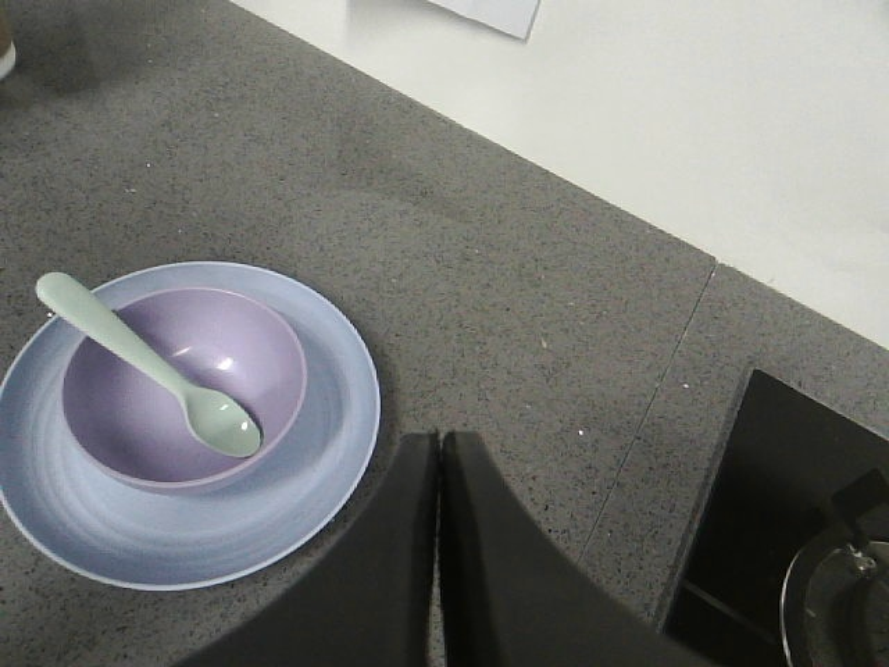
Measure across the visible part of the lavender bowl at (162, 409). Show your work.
Actual size ≈ 13.2 cm
Edges: (100, 467), (271, 310)
Size in pixels = sqrt((271 - 100)^2 + (467 - 310)^2) = 232 px
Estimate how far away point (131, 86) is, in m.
0.631
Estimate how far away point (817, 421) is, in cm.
52.4
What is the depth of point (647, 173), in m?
0.613
